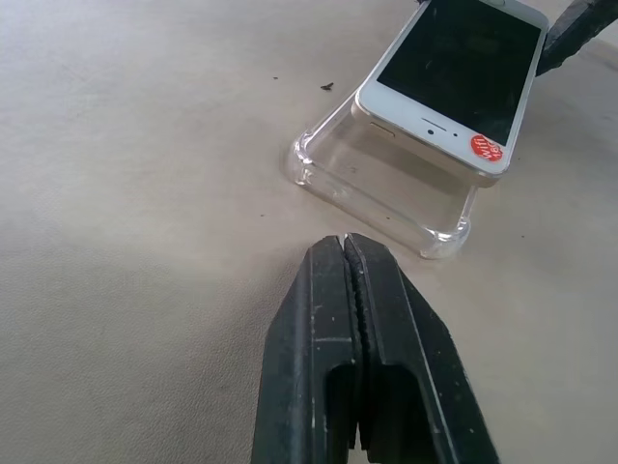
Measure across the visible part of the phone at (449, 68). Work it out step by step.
Real size ≈ 5.4 cm
Opposite edges: (395, 40), (523, 107)
Apparent size = √((523 - 395)² + (107 - 40)²) = 144 px
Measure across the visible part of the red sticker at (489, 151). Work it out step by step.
Real size ≈ 1.1 cm
Opposite edges: (471, 140), (500, 158)
Apparent size = √((500 - 471)² + (158 - 140)²) = 34 px
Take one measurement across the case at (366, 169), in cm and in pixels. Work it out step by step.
Real size ≈ 6.2 cm
Opposite edges: (314, 129), (461, 244)
Apparent size = √((461 - 314)² + (244 - 129)²) = 187 px
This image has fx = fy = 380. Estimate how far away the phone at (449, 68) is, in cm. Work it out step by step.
Distance from the camera = focal length · real size / apparent size = 380 · 5.4 / 144 = 14.2 cm
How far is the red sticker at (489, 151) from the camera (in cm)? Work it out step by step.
Distance from the camera = focal length · real size / apparent size = 380 · 1.1 / 34 = 12.3 cm
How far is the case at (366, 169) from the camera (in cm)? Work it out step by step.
Distance from the camera = focal length · real size / apparent size = 380 · 6.2 / 187 = 12.6 cm
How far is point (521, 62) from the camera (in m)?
0.15
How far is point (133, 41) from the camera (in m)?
0.14
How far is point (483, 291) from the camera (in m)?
0.11
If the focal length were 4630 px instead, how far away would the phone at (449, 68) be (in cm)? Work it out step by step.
Distance from the camera = focal length · real size / apparent size = 4630 · 5.4 / 144 = 173.6 cm
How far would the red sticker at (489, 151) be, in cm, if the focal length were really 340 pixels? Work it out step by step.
Distance from the camera = focal length · real size / apparent size = 340 · 1.1 / 34 = 11.0 cm
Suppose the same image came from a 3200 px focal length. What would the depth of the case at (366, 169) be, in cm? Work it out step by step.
Distance from the camera = focal length · real size / apparent size = 3200 · 6.2 / 187 = 106.1 cm
